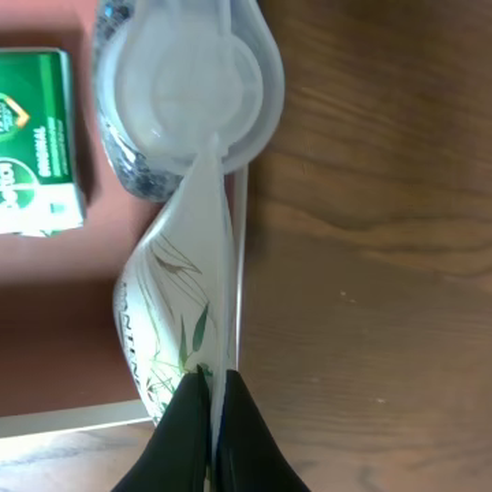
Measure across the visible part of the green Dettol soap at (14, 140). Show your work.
True size: about 8.7 cm
Edges: (5, 50), (24, 233)
Size in the image = sqrt((24 - 5)^2 + (233 - 50)^2) = 184 px
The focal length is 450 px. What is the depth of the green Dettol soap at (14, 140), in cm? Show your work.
Distance = focal length * true size / size in the image = 450 * 8.7 / 184 = 21.3 cm
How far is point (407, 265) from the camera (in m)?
0.323
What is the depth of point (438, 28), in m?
0.267
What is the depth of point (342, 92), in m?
0.268
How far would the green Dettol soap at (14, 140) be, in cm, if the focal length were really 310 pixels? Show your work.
Distance = focal length * true size / size in the image = 310 * 8.7 / 184 = 14.7 cm
